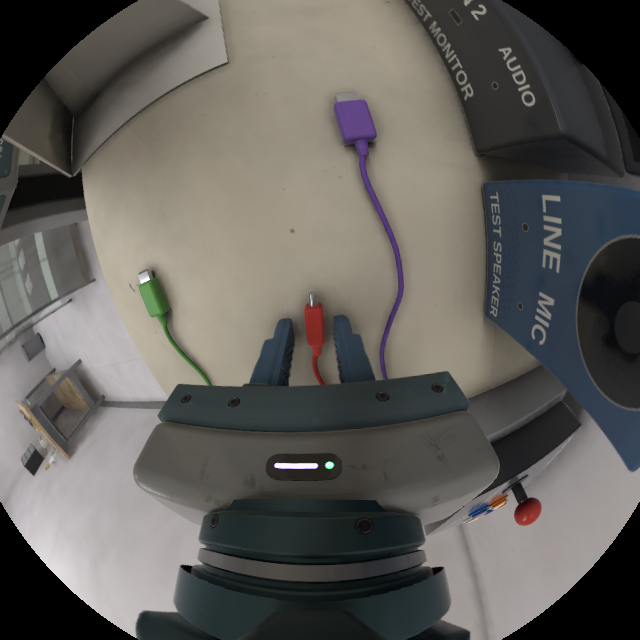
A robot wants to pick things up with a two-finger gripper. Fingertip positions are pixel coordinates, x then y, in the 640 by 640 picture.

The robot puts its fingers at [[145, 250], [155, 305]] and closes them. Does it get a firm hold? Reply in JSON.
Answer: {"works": false, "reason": "finger_hits_object"}

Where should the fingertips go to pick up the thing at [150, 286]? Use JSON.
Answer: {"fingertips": [[142, 320], [188, 297]]}

